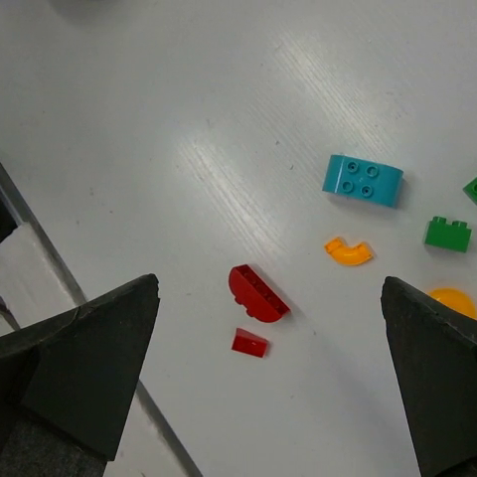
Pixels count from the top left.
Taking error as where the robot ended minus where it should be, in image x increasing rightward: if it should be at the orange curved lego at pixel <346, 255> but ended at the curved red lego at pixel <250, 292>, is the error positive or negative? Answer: Negative.
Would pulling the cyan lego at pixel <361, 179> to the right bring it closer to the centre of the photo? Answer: No.
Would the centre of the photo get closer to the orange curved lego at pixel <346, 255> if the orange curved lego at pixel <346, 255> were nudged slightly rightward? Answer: No.
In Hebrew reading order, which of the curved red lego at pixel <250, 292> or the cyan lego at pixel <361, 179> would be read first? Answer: The cyan lego.
